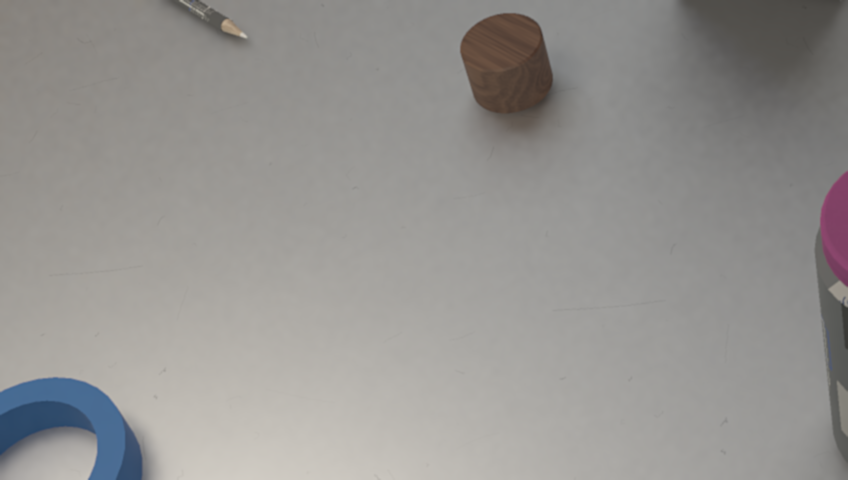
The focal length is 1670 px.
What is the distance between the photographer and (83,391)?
850mm

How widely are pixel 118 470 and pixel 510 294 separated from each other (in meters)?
0.215

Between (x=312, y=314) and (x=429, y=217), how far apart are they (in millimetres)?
84

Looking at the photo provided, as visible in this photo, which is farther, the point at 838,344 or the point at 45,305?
the point at 45,305

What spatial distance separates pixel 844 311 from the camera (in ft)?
2.124

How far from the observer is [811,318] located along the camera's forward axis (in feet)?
2.628

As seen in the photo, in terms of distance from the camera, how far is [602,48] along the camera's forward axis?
3.133ft

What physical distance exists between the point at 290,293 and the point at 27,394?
146 millimetres

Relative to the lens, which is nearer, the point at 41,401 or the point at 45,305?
the point at 41,401

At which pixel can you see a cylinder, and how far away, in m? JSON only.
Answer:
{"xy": [506, 62], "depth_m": 0.915}

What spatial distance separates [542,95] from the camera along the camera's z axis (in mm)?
937

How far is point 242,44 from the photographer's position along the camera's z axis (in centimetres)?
103.4

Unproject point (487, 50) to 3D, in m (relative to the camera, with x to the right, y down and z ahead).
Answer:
(0.035, -0.105, 0.925)

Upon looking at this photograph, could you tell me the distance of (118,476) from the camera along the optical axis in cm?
81.1

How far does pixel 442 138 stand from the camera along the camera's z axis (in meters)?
0.939

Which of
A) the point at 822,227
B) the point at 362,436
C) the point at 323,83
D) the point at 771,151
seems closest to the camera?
the point at 822,227

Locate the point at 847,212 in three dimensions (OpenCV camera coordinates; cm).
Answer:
(16.4, -1.1, 64.7)
